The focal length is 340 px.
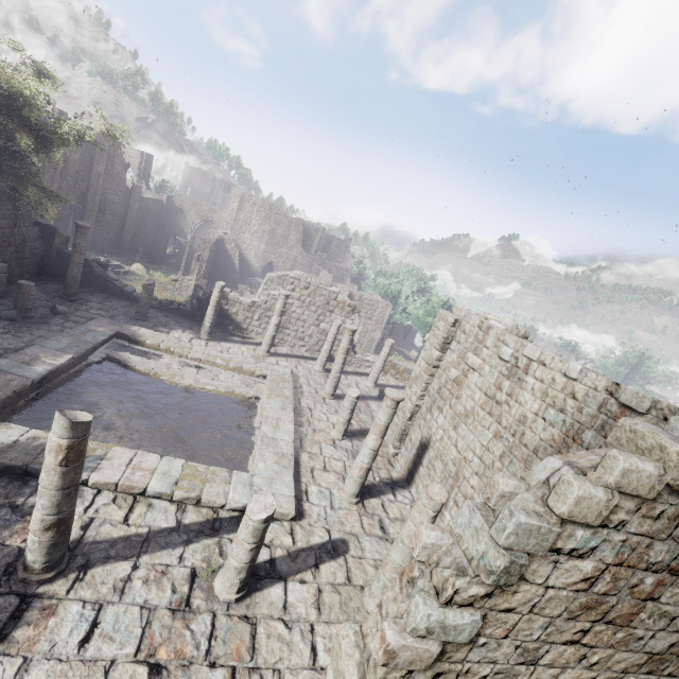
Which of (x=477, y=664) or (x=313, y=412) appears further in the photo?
(x=313, y=412)

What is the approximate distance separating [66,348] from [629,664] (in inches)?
644

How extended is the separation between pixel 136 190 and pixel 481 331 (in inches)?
1774

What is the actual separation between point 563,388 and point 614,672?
214 inches

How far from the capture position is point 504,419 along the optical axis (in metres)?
9.79

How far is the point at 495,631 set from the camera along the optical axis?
369 cm

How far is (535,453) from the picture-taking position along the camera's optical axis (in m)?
8.53

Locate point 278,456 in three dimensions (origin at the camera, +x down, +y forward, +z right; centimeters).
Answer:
(390, 1130, -203)

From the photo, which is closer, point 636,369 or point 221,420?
point 221,420

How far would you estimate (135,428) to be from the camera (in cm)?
1089

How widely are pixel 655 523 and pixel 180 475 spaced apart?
371 inches

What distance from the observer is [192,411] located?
12867mm

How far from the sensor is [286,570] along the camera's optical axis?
8016 mm

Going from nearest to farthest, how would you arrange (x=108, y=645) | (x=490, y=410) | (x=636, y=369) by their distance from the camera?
1. (x=108, y=645)
2. (x=490, y=410)
3. (x=636, y=369)

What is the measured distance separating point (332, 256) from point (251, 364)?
47934 mm

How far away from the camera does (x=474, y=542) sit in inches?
140

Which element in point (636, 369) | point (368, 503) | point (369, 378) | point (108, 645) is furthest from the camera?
point (636, 369)

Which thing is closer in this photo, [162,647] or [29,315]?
[162,647]

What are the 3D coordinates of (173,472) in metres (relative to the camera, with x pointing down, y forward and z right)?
(3.53, 8.99, -4.40)

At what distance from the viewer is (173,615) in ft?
20.8

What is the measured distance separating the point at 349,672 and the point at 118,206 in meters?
48.9

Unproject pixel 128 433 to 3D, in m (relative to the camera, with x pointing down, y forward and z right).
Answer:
(2.92, 10.57, -6.56)

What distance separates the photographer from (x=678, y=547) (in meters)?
3.61
